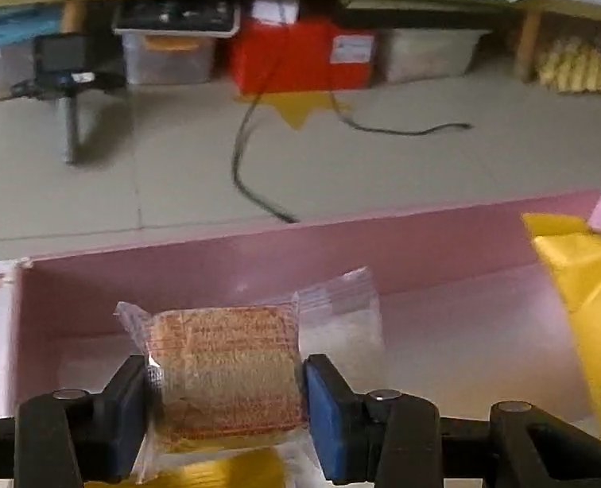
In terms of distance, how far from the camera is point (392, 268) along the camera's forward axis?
0.776 feet

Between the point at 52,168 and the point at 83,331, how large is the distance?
24.90 inches

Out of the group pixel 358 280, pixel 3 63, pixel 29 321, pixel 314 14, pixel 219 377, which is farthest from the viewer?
pixel 314 14

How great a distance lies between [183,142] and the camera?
33.02 inches

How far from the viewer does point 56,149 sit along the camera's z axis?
785 millimetres

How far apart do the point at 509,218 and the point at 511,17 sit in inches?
37.83

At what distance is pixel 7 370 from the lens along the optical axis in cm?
15.0

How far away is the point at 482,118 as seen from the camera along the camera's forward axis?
101.6cm

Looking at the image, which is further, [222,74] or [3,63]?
[222,74]

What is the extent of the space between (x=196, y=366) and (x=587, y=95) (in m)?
1.28

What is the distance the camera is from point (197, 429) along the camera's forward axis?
0.13 m

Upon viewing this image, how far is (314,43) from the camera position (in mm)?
909

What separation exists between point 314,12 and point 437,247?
76.4 centimetres

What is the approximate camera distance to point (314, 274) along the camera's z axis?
0.22m

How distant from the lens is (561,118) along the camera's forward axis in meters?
1.07

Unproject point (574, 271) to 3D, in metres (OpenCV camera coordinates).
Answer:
(0.093, 0.010, 0.185)

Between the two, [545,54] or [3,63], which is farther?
[545,54]

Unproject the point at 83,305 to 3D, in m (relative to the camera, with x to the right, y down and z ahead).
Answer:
(-0.074, 0.022, 0.194)

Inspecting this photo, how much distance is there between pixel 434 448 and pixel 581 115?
1.19 m

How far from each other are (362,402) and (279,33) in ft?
2.79

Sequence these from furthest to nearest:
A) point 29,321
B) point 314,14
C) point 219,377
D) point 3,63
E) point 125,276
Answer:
point 314,14, point 3,63, point 125,276, point 29,321, point 219,377

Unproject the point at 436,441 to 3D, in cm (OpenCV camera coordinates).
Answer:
(2.2, 3.1, 8.7)

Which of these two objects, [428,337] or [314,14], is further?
[314,14]
